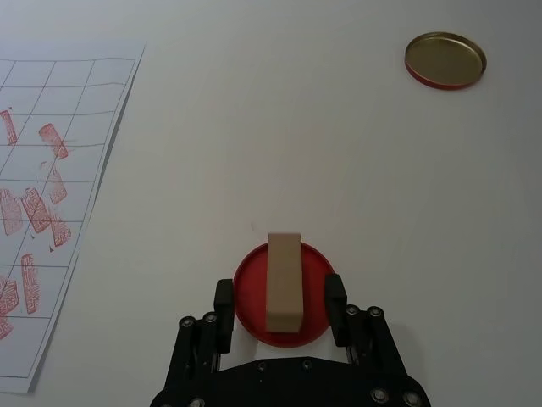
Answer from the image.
Depth of the stamp located at 284,282 from the viewer? Answer in cm. Just the number.
16.4
width of the stamp located at 284,282? Answer in cm. Just the number.
1.8
How long is the stamp located at 284,282, measured along its longest visible side? Answer in cm. Just the number.
5.1
